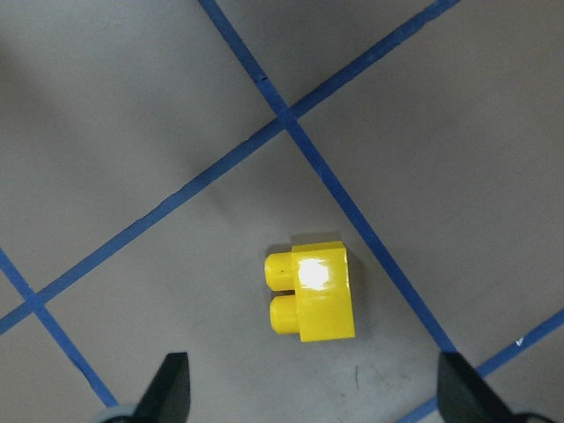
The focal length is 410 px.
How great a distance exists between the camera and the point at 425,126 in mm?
295

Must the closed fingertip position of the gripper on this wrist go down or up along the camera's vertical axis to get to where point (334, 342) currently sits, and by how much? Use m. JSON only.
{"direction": "down", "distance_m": 0.041}

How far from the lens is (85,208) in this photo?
30.5cm

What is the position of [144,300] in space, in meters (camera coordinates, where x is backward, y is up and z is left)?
(-0.311, -0.067, 0.107)

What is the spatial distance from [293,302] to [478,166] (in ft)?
0.543

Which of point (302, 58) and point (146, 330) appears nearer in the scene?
point (302, 58)

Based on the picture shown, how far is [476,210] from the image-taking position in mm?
299

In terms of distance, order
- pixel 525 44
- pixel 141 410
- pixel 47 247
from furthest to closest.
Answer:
pixel 47 247
pixel 525 44
pixel 141 410

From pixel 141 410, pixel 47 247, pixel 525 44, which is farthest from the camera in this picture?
pixel 47 247

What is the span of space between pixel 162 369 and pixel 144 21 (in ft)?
0.835

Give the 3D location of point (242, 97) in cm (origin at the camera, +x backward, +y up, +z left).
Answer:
(-29.6, 8.4, 3.0)

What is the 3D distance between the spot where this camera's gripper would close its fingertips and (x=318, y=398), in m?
0.178

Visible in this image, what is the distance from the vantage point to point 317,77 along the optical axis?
0.962 ft

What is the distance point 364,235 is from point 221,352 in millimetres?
141

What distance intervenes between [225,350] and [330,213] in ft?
0.433

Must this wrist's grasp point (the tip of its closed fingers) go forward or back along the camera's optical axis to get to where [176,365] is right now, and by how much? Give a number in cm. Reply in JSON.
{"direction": "back", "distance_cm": 2.6}

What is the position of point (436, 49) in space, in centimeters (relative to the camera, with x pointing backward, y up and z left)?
(-29.0, 11.6, -10.8)

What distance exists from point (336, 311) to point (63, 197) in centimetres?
21.7

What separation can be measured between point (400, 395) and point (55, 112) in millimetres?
335

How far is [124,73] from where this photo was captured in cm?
29.6

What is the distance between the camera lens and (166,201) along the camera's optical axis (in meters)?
0.304

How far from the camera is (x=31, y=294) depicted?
312 mm

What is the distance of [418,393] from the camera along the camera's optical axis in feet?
1.026

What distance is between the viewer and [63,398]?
0.319 m

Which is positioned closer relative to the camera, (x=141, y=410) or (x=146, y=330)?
(x=141, y=410)

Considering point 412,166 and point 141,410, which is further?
point 412,166

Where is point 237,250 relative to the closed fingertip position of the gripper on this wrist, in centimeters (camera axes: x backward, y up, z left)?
(-14.6, 2.9, 4.8)
